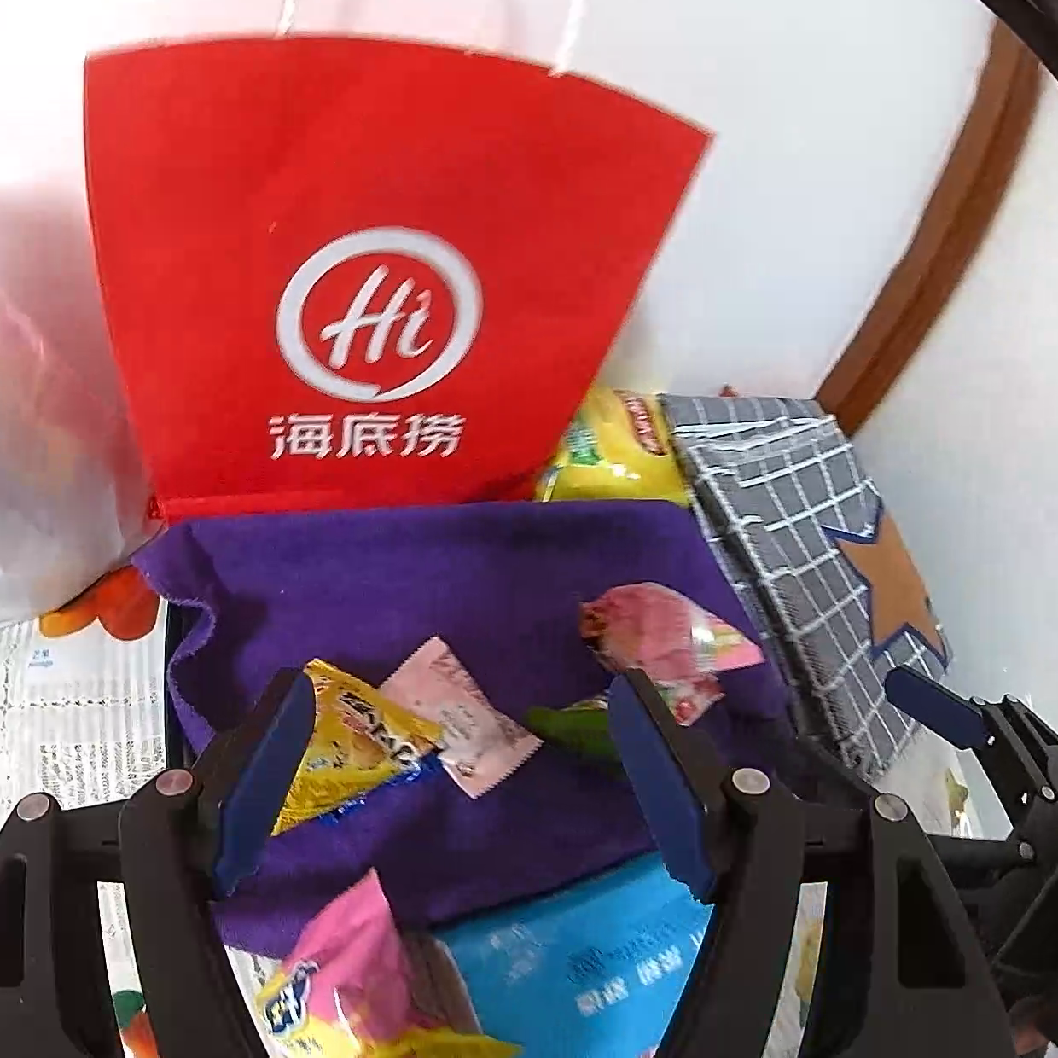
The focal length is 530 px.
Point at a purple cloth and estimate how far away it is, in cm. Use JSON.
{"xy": [350, 590], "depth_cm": 29.1}
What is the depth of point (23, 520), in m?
0.18
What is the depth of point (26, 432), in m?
0.17
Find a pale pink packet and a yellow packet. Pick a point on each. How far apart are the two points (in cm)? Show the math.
Pale pink packet: pixel (435, 686), depth ≈ 24.9 cm
Yellow packet: pixel (615, 451), depth ≈ 35.8 cm
Difference in the image plane ≈ 18.1 cm
Depth difference = 35.8 - 24.9 = 10.9 cm
Total distance = √(difference in the image plane² + depth difference²) = √(18.1² + 10.9²) = 21.1 cm
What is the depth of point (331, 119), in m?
0.12
